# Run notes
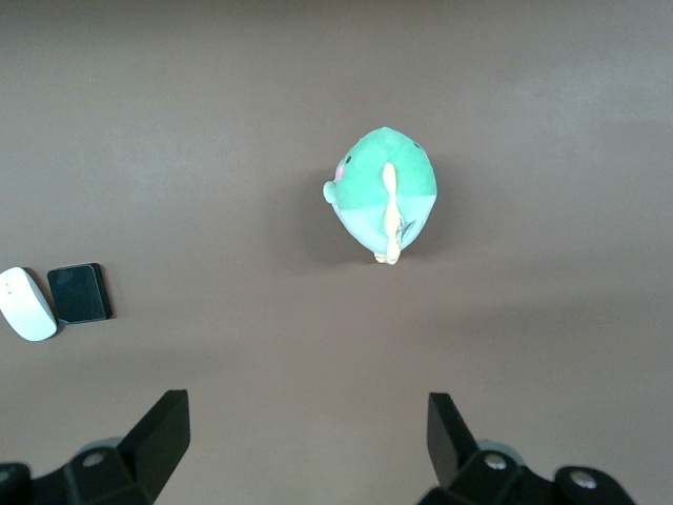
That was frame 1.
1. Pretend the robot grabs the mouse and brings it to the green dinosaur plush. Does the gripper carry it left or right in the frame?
right
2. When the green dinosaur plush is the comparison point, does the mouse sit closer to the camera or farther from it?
farther
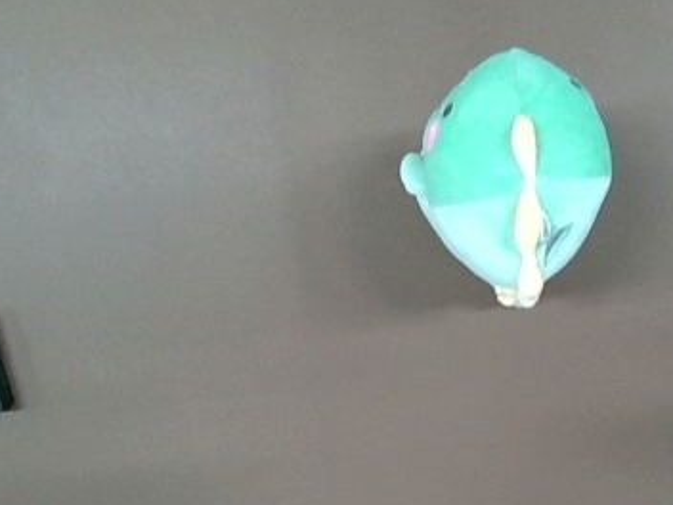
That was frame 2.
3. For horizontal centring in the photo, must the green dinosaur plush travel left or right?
left
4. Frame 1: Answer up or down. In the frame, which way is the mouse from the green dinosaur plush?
down
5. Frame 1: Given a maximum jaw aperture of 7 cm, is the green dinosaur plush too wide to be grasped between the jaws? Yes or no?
yes
